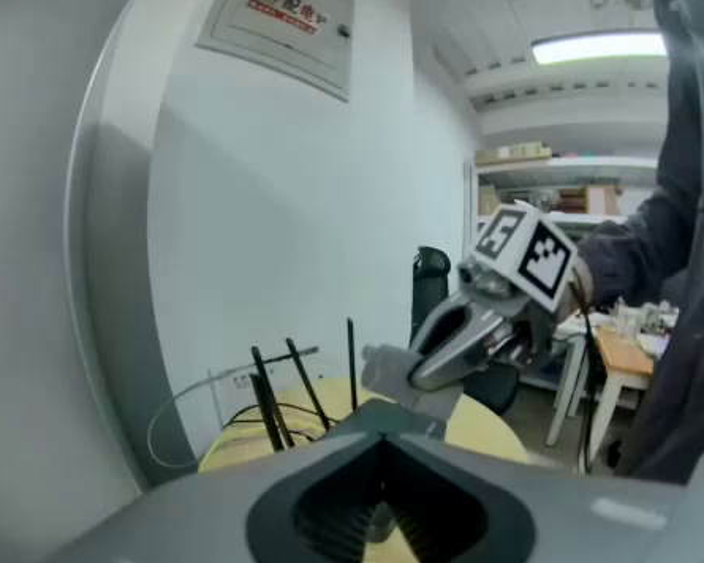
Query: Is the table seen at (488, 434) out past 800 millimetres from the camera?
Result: Nope
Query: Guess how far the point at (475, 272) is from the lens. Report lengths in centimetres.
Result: 21.5 centimetres
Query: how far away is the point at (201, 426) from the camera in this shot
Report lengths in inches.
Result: 18.3 inches
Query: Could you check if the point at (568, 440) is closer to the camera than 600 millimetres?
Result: Nope
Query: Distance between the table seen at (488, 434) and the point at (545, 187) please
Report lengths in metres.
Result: 2.221 metres
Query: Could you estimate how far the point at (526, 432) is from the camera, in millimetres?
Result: 1162 millimetres
